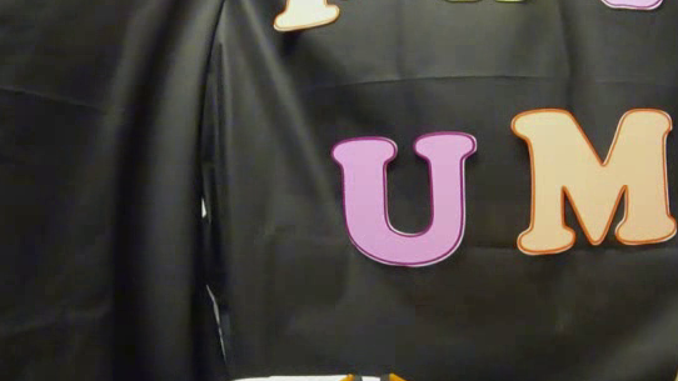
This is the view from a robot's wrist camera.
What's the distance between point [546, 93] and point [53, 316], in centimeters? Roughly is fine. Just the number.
95
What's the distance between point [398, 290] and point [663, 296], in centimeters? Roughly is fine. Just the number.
55
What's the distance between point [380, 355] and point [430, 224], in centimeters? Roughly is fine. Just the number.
33
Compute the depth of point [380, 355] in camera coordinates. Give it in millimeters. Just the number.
759
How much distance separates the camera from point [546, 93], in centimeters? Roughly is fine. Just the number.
66
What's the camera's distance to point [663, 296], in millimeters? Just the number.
563
